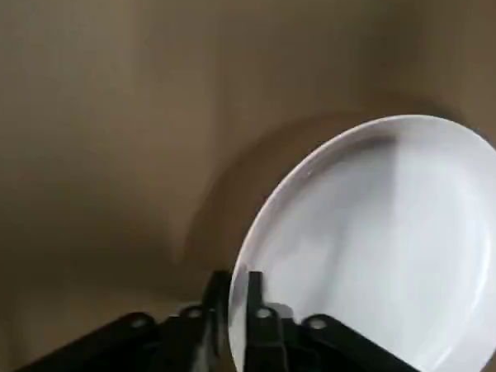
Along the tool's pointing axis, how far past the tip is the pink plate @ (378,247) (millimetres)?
~31 mm
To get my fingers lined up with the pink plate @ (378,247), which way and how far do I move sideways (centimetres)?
Right: 7.8 cm
